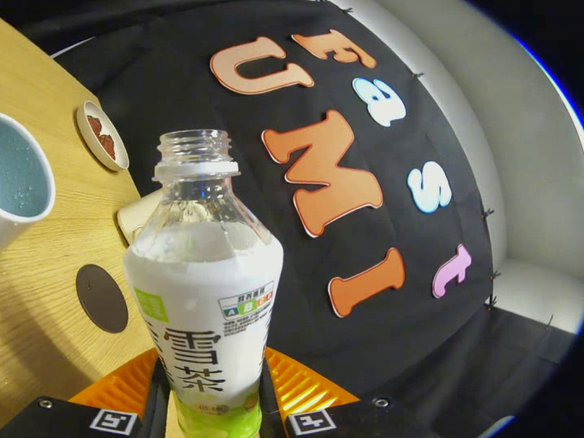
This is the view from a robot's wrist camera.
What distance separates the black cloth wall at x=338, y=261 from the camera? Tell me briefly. Roughly 0.756 m.
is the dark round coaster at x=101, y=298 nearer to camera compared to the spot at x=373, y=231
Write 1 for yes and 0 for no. 1
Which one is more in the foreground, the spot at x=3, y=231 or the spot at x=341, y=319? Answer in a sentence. It's the spot at x=3, y=231.
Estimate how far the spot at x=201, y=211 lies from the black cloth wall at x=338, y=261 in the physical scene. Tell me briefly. Roughly 0.707 m in a straight line.
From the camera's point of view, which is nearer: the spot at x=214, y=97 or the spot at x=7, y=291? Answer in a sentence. The nearer one is the spot at x=7, y=291.
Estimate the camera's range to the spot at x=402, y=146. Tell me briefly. Roughly 0.877 m.
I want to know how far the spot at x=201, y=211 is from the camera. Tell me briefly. 0.083 m or so.
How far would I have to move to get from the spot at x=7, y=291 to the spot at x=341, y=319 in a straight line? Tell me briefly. Just about 0.809 m.
